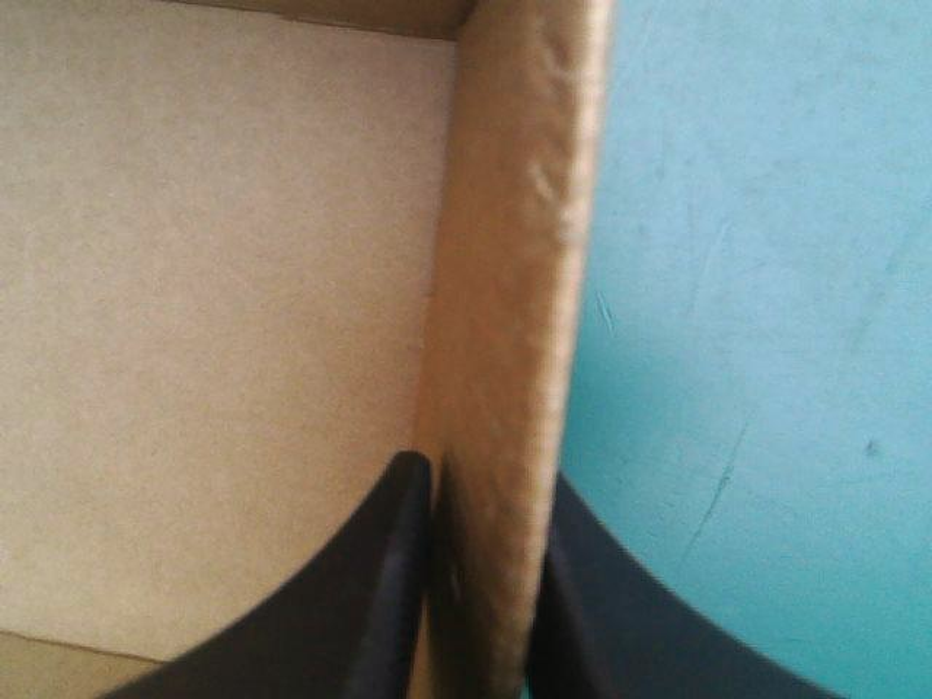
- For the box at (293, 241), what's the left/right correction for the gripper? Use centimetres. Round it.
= left by 5
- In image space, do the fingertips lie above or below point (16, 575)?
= above
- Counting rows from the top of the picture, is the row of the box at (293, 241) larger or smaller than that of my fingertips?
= smaller
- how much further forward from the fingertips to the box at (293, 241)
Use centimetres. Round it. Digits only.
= 8
